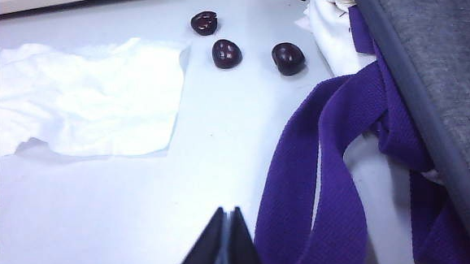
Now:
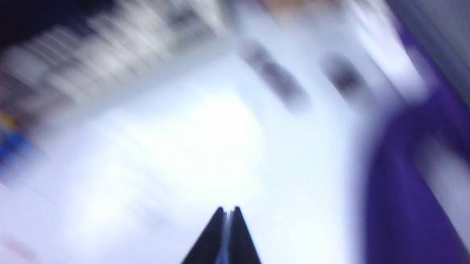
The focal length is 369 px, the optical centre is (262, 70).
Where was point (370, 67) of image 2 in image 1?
[315, 51]
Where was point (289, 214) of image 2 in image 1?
[203, 178]
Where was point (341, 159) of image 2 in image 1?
[269, 134]
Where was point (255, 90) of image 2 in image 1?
[194, 49]
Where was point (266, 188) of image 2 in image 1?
[184, 149]
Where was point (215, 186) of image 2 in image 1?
[129, 137]
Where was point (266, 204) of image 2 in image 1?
[181, 164]
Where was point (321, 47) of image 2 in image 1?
[271, 22]
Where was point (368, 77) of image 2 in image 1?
[312, 61]
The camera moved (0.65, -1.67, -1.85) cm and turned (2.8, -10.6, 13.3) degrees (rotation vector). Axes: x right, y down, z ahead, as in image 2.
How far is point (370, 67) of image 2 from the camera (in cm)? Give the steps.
Match in image 1: (315, 51)
Lens distortion: small
Without the rotation = (315, 51) rotated by (-2.8, 10.6, -13.3) degrees = (383, 48)
Disparity in y = 48 - 67 = -19 px
Pixels from centre = 48 - 70 = -22 px
Depth = (focal length * move down - pixels from centre * move ahead) / disparity = (369 * (-1.67) - (-22) * (-1.85)) / (-19) = (-616.23 - 40.7) / (-19) = -656.93 / (-19) = 34.6 cm
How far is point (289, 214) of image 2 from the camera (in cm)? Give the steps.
Match in image 1: (203, 178)
Lens distortion: small
Without the rotation = (203, 178) rotated by (-2.8, 10.6, -13.3) degrees = (299, 200)
Disparity in y = 200 - 214 = -14 px
Pixels from centre = 200 - 70 = 130 px
Depth = (focal length * move down - pixels from centre * move ahead) / disparity = (369 * (-1.67) - 130 * (-1.85)) / (-14) = (-616.23 - (-240.5)) / (-14) = -375.73 / (-14) = 26.8 cm
